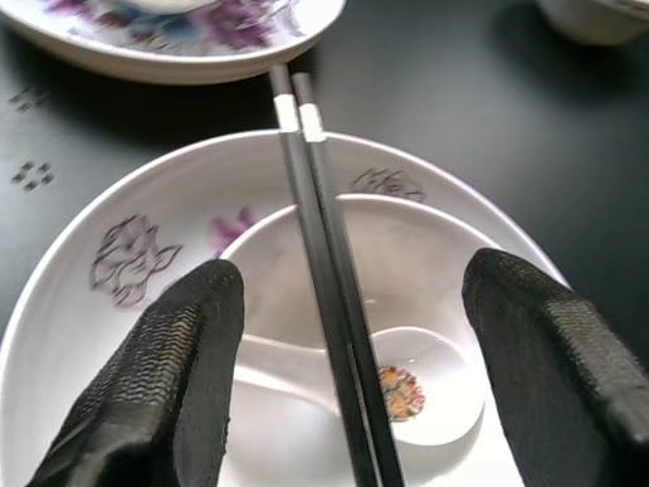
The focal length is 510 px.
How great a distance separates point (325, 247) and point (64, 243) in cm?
8.7

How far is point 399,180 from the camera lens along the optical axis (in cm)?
23.5

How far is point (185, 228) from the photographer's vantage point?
210 mm

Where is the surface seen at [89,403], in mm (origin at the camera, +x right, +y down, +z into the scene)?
(-28, 19, 61)

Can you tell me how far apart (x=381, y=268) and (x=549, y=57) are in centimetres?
30.1

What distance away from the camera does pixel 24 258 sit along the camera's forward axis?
0.20 metres

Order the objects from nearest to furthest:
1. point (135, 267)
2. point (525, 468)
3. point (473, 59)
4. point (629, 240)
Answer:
point (525, 468) < point (135, 267) < point (629, 240) < point (473, 59)

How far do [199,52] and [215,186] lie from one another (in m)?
0.11

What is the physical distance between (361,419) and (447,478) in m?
0.07

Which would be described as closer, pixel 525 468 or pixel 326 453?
pixel 525 468

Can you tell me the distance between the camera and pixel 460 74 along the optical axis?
1.173 feet

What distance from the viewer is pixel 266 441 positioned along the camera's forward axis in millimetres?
168

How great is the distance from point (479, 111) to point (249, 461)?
0.877ft

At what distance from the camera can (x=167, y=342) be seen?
0.221 feet

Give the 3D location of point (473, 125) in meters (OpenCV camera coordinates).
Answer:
(0.095, -0.076, 0.327)

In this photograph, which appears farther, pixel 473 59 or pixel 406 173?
pixel 473 59

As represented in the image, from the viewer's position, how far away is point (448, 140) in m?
0.31

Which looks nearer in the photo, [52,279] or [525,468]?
[525,468]

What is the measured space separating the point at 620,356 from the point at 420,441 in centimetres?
13.6

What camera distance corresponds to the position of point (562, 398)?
0.216ft

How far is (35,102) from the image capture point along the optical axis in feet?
0.79

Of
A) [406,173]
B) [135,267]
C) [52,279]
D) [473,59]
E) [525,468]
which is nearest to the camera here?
[525,468]

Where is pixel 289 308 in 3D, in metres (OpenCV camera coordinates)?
(-0.013, 0.024, 0.186)
